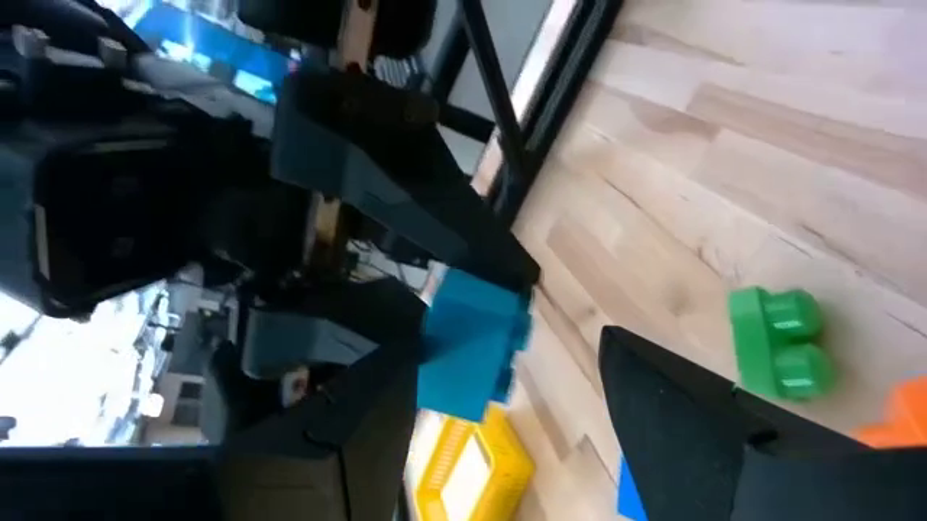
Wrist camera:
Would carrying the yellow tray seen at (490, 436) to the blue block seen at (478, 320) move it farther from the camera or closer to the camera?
closer
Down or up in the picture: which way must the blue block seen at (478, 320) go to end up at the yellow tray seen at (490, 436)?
down
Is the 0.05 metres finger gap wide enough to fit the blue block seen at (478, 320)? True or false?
true
